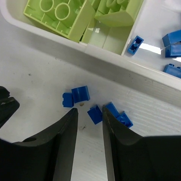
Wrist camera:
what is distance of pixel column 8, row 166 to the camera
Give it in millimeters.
38 millimeters
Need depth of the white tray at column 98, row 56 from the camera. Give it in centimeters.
9.6 centimeters
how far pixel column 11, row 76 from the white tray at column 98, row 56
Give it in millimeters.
130 millimeters
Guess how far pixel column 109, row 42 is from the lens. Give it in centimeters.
15.0 centimeters
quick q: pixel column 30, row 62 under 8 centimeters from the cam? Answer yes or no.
no
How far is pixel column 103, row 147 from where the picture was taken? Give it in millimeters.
168 millimeters
